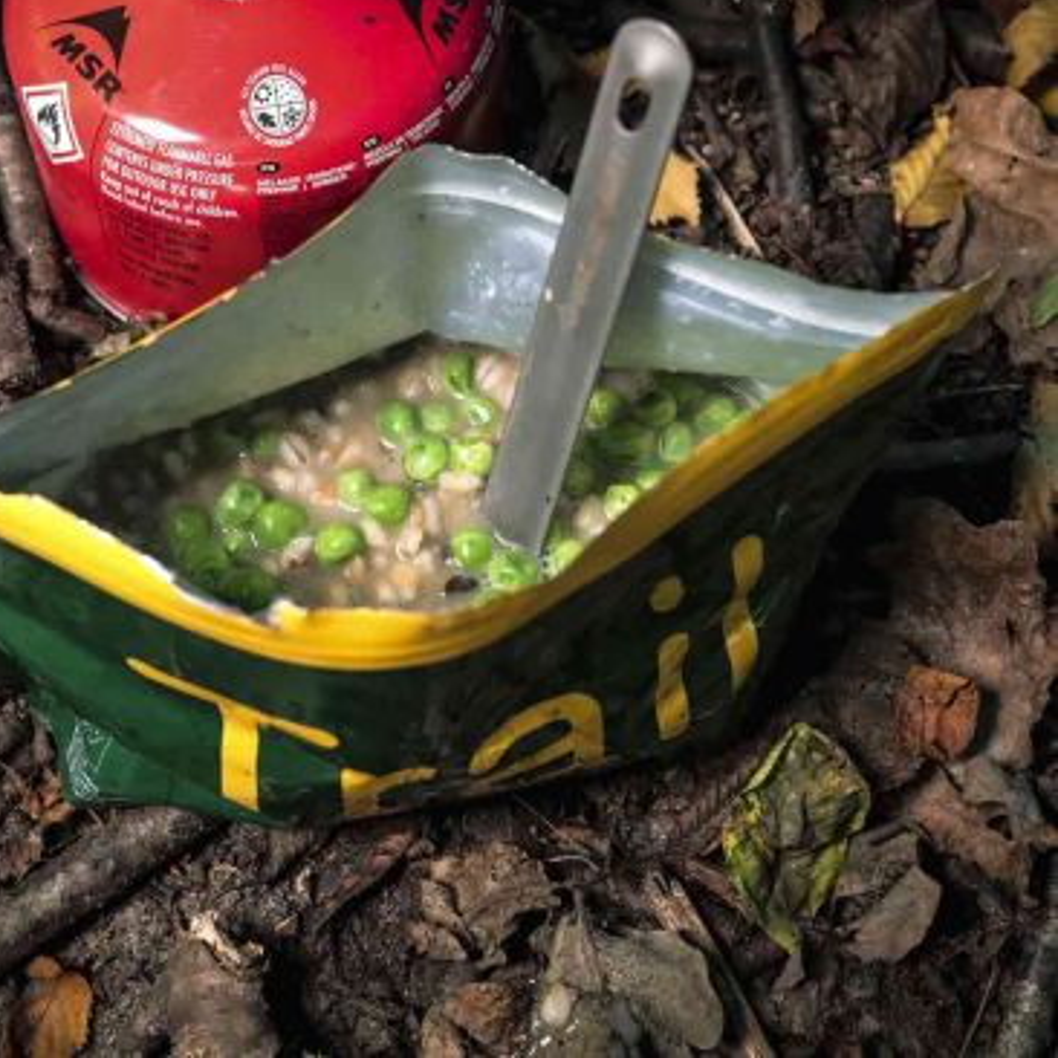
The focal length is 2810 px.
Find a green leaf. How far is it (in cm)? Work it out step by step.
Position in the image: (793, 831)
Edges: (767, 932), (819, 732)
Size in the image = sqrt((819 - 767)^2 + (932 - 732)^2) = 207 px
True size ≈ 3.9 cm
Distance from the camera = focal length * true size / size in the image = 2810 * 3.9 / 207 = 52.9 cm
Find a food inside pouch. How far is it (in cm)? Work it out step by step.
Position in the image: (385, 478)
Edges: (79, 513), (750, 409)
Size in the image = sqrt((750 - 79)^2 + (513 - 409)^2) = 679 px
True size ≈ 12.4 cm
Distance from the camera = focal length * true size / size in the image = 2810 * 12.4 / 679 = 51.3 cm
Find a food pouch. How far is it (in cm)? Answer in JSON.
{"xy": [406, 669], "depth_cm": 45.0}
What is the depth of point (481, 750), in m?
0.492
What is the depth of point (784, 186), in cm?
62.4
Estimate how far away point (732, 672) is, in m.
0.516
